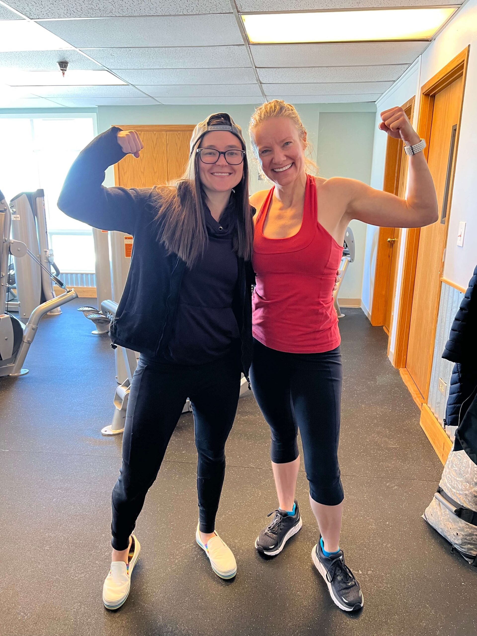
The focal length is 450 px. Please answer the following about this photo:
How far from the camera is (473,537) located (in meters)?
1.67

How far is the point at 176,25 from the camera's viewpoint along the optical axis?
271 centimetres

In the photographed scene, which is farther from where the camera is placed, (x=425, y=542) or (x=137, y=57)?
(x=137, y=57)

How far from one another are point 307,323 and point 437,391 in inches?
59.6

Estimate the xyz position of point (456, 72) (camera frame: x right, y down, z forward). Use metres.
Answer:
(1.20, -1.35, 2.49)

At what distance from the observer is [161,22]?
265cm

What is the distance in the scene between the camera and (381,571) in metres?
1.63

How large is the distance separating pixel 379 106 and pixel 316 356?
4.49 meters

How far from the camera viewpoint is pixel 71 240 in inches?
252

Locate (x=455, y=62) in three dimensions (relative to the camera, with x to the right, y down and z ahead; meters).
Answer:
(1.14, -1.34, 2.38)

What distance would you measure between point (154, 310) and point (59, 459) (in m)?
1.51

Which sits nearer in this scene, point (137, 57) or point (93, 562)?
point (93, 562)

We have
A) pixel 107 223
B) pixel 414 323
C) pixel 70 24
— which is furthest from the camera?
pixel 414 323

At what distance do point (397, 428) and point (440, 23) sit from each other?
2.42 meters

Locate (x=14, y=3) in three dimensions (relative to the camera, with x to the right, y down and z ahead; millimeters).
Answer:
(-1214, -1704, 2455)

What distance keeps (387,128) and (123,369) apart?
2.45 meters

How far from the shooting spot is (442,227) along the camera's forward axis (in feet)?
8.84

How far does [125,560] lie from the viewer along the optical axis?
5.05 ft

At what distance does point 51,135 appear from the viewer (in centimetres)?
612

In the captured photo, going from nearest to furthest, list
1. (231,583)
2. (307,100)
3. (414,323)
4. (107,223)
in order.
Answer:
(107,223) < (231,583) < (414,323) < (307,100)

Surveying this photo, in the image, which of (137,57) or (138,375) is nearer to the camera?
(138,375)

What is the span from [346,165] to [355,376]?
3.08 meters

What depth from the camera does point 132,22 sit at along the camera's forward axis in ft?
8.74
